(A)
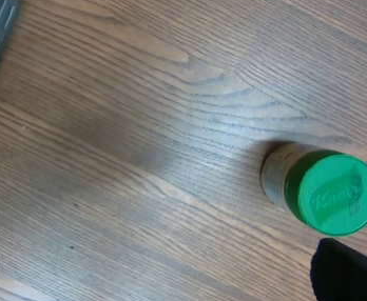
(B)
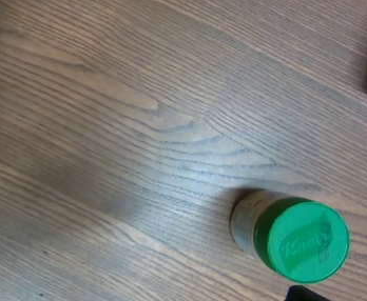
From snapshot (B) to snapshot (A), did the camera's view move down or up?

Down

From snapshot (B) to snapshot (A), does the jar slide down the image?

No

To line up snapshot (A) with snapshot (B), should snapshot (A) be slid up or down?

Down

